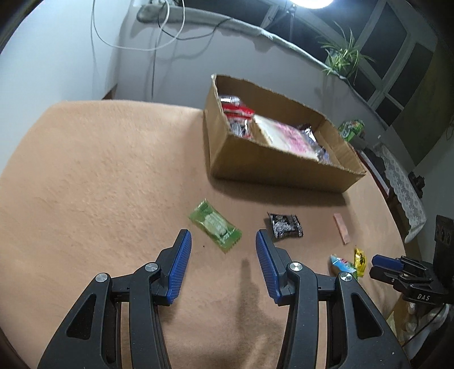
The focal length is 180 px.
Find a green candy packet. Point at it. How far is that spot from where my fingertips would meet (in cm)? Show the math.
Where the fingertips would meet: pixel (223, 234), depth ≈ 13.1 cm
Green candy packet: pixel (216, 224), depth ≈ 15.2 cm
Ahead = object depth − fingertip depth = 15.2 − 13.1 = 2.1 cm
Right of the fingertips ≈ -0.6 cm
Down from the fingertips ≈ -0.3 cm
Straight-line distance = √(ahead² + right² + down²) = √(2.1² + (-0.6)² + (-0.3)²) = 2.2 cm
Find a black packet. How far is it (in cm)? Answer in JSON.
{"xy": [285, 226], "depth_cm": 16.9}
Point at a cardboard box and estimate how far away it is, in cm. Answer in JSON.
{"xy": [272, 167], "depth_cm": 17.2}
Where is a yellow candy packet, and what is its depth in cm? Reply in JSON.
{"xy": [360, 257], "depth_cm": 18.1}
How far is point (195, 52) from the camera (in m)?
0.47
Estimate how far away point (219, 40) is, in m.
0.44
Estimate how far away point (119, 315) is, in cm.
5.4
